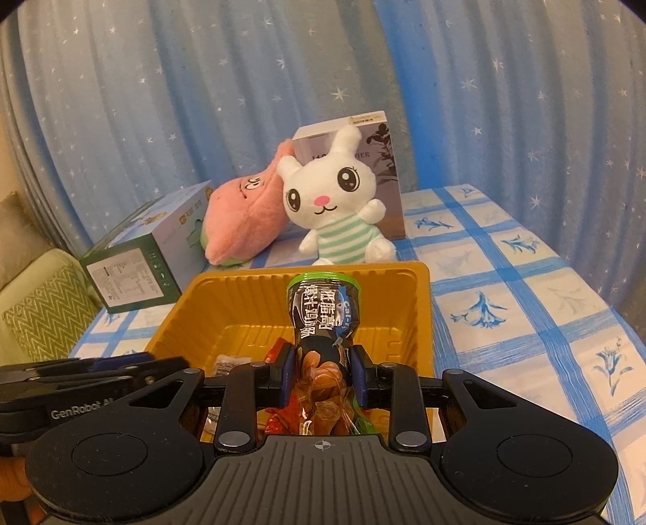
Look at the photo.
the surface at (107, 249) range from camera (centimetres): 41
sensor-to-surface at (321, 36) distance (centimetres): 42
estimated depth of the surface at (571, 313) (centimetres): 25
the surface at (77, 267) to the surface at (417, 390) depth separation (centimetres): 92
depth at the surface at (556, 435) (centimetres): 5
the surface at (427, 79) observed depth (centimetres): 49
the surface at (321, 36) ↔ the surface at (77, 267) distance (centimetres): 128
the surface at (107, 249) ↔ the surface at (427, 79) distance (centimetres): 67
